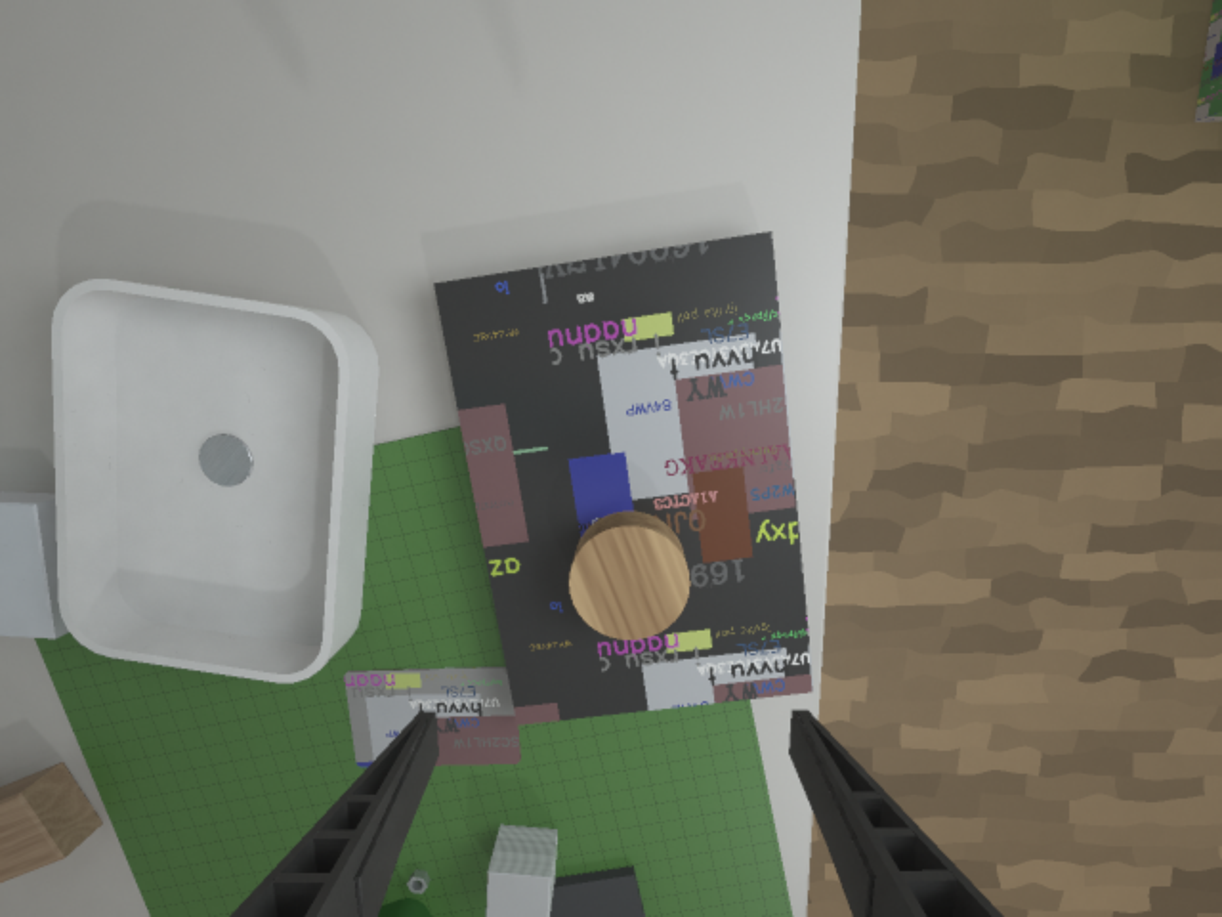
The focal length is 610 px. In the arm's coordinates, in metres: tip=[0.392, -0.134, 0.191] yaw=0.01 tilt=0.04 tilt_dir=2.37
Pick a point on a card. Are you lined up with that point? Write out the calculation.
Card: pixel (445, 692)
Where the gripper would land: (621, 551)
Error right in the image ≈ -0.089 m
Error up in the image ≈ -0.088 m
Image right, in the arm's axes = (cos(yaw), sin(yaw)) = (cos(0.01), sin(0.01)) = (1.000, 0.010)
Image up, in the arm's axes = (-sin(yaw), cos(yaw)) = (-0.010, 1.000)
Move = error right · image right + error up · image up = -0.089 · (1.000, 0.010) + (-0.088) · (-0.010, 1.000) = (-0.088, -0.089) m
Goal = tip + move = (0.392, -0.134) + (-0.088, -0.089) = (0.304, -0.223) m
Length of the move = √((-0.088)² + (-0.089)²) = 0.125 m
Lined up (within 0.02 m)? 0.125 ≥ 0.02, so no
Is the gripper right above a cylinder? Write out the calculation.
Cylinder: pixel (629, 575)
Where the gripper would land: (621, 551)
Error right in the image ≈ 0.003 m
Error up in the image ≈ -0.010 m
Image right, in the arm's axes = (cos(yaw), sin(yaw)) = (cos(0.01), sin(0.01)) = (1.000, 0.010)
Image up, in the arm's axes = (-sin(yaw), cos(yaw)) = (-0.010, 1.000)
Move = error right · image right + error up · image up = 0.003 · (1.000, 0.010) + (-0.010) · (-0.010, 1.000) = (0.003, -0.010) m
Goal = tip + move = (0.392, -0.134) + (0.003, -0.010) = (0.395, -0.144) m
Length of the move = √(0.003² + (-0.010)²) = 0.010 m
Lined up (within 0.02 m)? 0.010 < 0.02, so yes
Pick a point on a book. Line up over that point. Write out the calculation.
Book: pixel (644, 434)
Where the gripper would land: (621, 551)
Error right in the image ≈ 0.009 m
Error up in the image ≈ 0.045 m
Image right, in the arm's axes = (cos(yaw), sin(yaw)) = (cos(0.01), sin(0.01)) = (1.000, 0.010)
Image up, in the arm's axes = (-sin(yaw), cos(yaw)) = (-0.010, 1.000)
Move = error right · image right + error up · image up = 0.009 · (1.000, 0.010) + 0.045 · (-0.010, 1.000) = (0.009, 0.045) m
Goal = tip + move = (0.392, -0.134) + (0.009, 0.045) = (0.401, -0.089) m
Length of the move = √(0.009² + 0.045²) = 0.046 m
Lined up before moving (within 0.02 m)? 0.046 ≥ 0.02, so no
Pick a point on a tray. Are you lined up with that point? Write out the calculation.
Tray: pixel (188, 532)
Where the gripper would land: (621, 551)
Error right in the image ≈ -0.209 m
Error up in the image ≈ -0.004 m
Image right, in the arm's axes = (cos(yaw), sin(yaw)) = (cos(0.01), sin(0.01)) = (1.000, 0.010)
Image up, in the arm's axes = (-sin(yaw), cos(yaw)) = (-0.010, 1.000)
Move = error right · image right + error up · image up = -0.209 · (1.000, 0.010) + (-0.004) · (-0.010, 1.000) = (-0.209, -0.006) m
Goal = tip + move = (0.392, -0.134) + (-0.209, -0.006) = (0.183, -0.140) m
Length of the move = √((-0.209)² + (-0.006)²) = 0.209 m
Lined up (within 0.02 m)? 0.209 ≥ 0.02, so no
